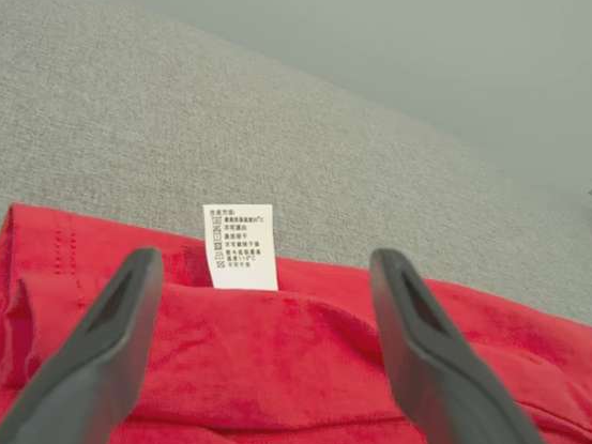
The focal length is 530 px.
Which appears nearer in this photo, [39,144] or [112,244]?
[112,244]

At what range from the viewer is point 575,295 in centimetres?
33.0

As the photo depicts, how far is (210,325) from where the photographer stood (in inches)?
5.70

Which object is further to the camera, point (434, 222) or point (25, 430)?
point (434, 222)

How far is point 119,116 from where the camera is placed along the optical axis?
9.10 inches

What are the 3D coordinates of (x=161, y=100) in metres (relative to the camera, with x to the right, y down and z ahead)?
(-0.067, -0.062, 0.258)

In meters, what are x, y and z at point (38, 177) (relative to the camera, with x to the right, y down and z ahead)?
(-0.093, -0.017, 0.182)

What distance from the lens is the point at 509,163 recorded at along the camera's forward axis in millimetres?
475

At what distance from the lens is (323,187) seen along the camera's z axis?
0.891 feet

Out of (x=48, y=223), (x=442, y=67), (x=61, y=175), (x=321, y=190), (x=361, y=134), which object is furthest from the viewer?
(x=442, y=67)

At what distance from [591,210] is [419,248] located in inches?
12.22

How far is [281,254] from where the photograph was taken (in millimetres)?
219

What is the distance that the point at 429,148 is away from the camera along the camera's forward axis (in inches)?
15.73

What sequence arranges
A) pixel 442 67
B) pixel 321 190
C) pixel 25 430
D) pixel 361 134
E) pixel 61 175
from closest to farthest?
1. pixel 25 430
2. pixel 61 175
3. pixel 321 190
4. pixel 361 134
5. pixel 442 67

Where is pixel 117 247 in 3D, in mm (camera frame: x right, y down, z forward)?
(-56, 8, 162)

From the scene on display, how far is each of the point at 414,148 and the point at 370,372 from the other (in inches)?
9.28

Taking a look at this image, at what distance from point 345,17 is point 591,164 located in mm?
477

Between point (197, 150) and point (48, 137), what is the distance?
6.7 centimetres

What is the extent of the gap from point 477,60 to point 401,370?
2.319 ft

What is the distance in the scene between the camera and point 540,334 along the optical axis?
0.238 m

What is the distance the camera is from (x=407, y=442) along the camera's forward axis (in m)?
0.177

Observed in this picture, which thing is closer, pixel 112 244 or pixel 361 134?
pixel 112 244

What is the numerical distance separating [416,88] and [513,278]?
46.8 centimetres
